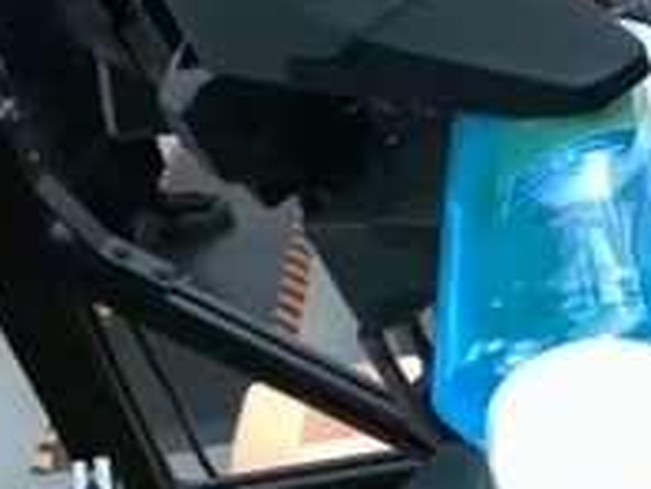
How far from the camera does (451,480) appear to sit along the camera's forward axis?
0.304ft

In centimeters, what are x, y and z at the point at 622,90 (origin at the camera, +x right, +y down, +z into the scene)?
(3.8, -2.0, 13.3)

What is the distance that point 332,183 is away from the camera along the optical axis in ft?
0.639

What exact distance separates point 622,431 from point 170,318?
1.475 feet

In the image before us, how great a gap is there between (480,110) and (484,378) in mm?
43

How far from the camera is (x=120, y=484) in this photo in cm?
58.4

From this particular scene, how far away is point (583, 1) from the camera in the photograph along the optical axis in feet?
0.458

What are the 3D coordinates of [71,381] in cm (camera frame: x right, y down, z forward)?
(-12.2, 6.9, 55.4)

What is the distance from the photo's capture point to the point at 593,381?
100mm

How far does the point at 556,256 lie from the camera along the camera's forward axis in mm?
119

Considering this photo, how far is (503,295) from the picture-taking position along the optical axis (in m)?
0.118

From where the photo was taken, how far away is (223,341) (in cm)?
53.5

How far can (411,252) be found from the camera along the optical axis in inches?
7.61

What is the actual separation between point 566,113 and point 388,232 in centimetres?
6.2

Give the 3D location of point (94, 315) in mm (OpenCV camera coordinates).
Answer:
(-109, 35, 546)
